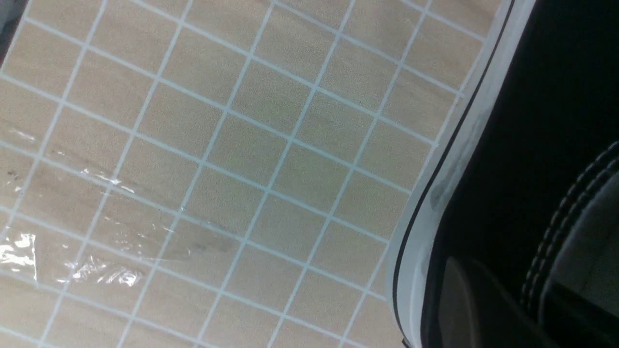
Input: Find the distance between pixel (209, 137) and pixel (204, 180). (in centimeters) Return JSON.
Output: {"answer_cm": 3.0}
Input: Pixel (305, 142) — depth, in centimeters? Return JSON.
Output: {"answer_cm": 30.4}
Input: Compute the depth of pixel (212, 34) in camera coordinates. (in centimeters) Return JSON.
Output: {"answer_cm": 29.2}
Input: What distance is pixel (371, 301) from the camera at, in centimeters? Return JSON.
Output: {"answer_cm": 32.0}
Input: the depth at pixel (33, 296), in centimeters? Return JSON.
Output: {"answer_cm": 29.5}
